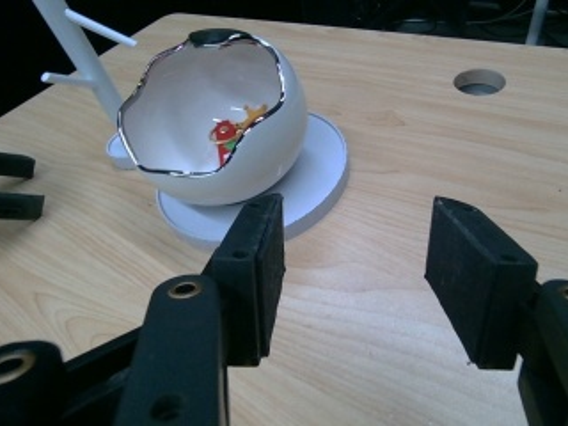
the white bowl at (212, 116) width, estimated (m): 0.124
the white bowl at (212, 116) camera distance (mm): 344
